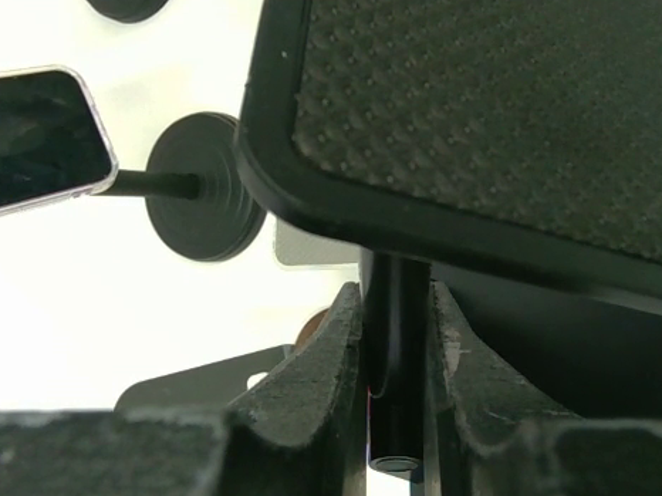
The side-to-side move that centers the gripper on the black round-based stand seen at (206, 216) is 14.3 centimeters to the left.
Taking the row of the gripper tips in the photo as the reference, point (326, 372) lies below it.
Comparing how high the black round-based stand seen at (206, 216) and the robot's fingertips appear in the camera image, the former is higher.
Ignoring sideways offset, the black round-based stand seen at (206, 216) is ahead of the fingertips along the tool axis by 20.8 centimeters.
